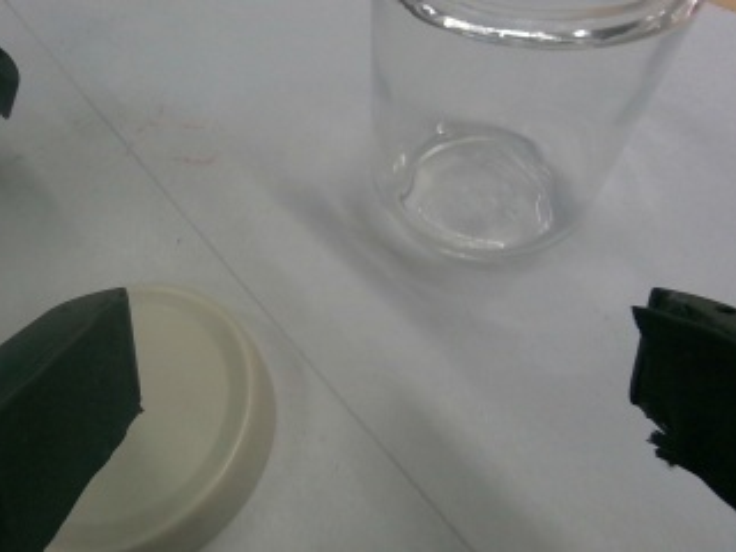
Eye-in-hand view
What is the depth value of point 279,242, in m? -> 0.194
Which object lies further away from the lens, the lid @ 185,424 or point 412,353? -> point 412,353
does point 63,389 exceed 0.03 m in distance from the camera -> yes
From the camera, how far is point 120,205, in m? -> 0.205
